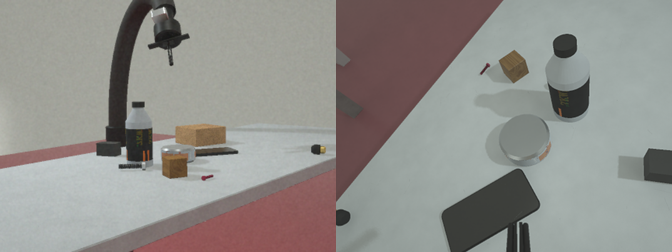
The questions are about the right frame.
camera range to the spot at (588, 227) (cm) ... 31.6
camera range to the bolt seen at (485, 68) (cm) ... 52.2
camera range to the can seen at (526, 140) (cm) ... 37.1
